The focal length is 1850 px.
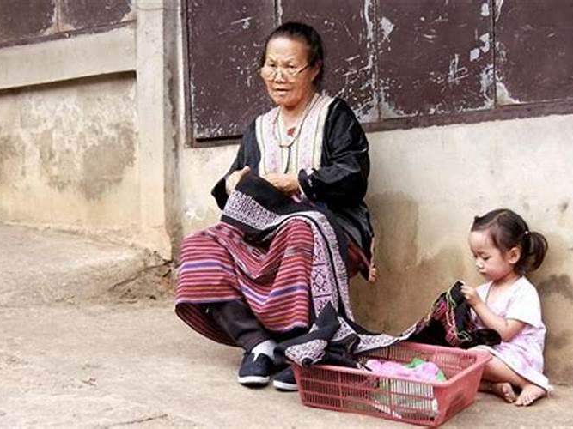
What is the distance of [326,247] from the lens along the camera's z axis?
610 cm

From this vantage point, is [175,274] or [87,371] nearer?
[87,371]

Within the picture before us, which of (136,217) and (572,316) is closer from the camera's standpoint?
(572,316)

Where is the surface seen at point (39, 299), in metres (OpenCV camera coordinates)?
(-1.09, 0.38, 8.20)

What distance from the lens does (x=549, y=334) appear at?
20.5 ft

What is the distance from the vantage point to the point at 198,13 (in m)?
8.77

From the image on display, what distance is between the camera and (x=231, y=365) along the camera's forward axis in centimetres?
665

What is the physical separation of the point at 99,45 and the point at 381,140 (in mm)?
2634

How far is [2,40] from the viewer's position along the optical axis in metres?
10.5

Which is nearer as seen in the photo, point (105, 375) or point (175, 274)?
point (105, 375)

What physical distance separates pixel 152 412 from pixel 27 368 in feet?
3.40

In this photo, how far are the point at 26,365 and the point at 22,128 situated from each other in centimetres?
410

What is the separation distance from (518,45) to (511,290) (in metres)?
0.89

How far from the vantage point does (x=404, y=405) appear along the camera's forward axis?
208 inches

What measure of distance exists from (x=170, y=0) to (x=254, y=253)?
9.38 ft

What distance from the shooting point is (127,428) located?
4.96 meters

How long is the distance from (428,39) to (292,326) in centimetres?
147

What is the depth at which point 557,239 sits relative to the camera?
620cm

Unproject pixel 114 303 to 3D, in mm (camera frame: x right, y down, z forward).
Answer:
(-795, 412, 8556)

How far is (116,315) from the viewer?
8.16m

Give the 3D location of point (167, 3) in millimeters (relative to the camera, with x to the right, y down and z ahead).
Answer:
(-575, -1022, 8962)
